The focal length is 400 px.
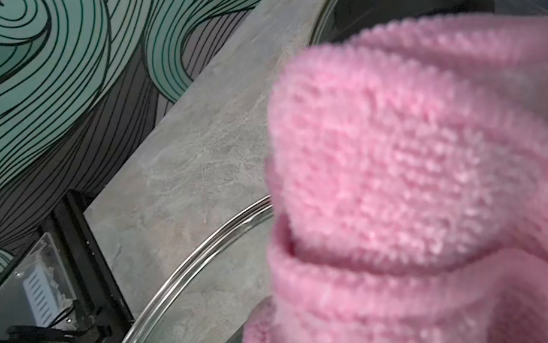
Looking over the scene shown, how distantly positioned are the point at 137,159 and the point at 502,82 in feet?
2.175

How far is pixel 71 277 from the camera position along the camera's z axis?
65.7 centimetres

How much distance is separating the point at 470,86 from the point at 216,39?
705mm

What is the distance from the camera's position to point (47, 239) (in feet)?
2.386

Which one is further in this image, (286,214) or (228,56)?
(228,56)

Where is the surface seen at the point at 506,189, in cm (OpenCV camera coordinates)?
(3.6, 0.2, 5.6)

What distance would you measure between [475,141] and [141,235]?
60.8cm

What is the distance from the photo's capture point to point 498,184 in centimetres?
5.5

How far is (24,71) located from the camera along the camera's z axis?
2.077 feet

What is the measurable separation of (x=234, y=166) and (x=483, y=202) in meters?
0.524

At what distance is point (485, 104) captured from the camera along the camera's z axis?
0.052m

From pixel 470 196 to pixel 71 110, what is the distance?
27.60 inches

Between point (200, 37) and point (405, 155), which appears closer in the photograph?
point (405, 155)

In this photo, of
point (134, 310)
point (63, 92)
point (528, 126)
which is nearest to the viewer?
point (528, 126)

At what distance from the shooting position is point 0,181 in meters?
0.692

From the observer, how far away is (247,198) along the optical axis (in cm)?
53.9

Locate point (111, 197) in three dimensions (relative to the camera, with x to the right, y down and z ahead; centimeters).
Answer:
(-22.9, 4.2, 69.0)

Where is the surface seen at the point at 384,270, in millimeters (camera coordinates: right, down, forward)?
(17, 14, 58)

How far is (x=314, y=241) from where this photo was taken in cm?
6.4

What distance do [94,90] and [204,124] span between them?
0.534 ft

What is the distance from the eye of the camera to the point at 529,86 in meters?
0.059

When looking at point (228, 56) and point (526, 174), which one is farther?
point (228, 56)

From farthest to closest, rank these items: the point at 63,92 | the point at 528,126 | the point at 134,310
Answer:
the point at 63,92, the point at 134,310, the point at 528,126
